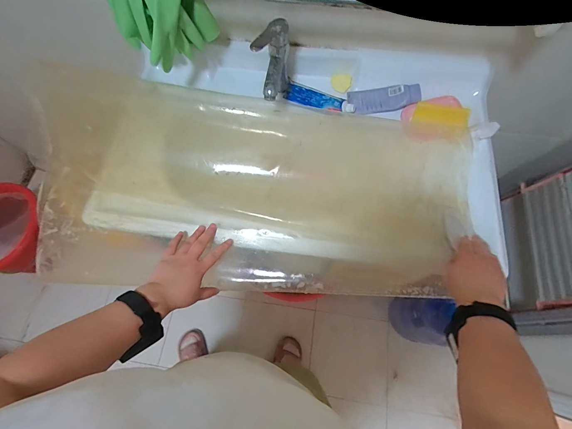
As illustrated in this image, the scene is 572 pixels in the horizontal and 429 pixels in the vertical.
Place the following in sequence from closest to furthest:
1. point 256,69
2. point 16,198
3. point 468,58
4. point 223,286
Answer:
point 223,286
point 468,58
point 256,69
point 16,198

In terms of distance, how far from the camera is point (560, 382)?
28.34 inches

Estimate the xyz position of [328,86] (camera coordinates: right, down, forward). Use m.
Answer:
(0.104, -0.311, 0.710)

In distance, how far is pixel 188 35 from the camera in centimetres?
57.0

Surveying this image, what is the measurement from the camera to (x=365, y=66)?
660 millimetres

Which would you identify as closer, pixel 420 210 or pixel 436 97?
pixel 420 210

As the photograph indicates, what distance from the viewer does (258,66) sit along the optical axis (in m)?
0.722

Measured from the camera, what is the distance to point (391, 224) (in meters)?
0.584

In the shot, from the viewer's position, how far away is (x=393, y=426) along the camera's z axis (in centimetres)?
107.5

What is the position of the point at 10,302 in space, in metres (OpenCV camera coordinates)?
(-1.172, 0.372, 1.241)

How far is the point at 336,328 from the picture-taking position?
1.207 m

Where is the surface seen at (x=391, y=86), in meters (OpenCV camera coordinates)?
(0.245, -0.297, 0.677)

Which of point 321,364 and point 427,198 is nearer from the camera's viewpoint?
point 427,198

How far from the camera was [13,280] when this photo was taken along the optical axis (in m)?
1.229

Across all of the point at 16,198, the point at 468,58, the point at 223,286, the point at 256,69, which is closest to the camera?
the point at 223,286

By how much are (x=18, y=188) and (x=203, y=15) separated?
1.046 meters

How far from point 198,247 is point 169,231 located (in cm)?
9.6

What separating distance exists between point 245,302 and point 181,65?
90.8 cm

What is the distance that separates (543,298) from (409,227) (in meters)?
0.468

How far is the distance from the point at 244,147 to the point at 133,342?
0.388m

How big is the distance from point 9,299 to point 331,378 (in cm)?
138.4

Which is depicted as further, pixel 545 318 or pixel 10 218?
pixel 10 218

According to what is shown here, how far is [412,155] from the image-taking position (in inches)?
23.15
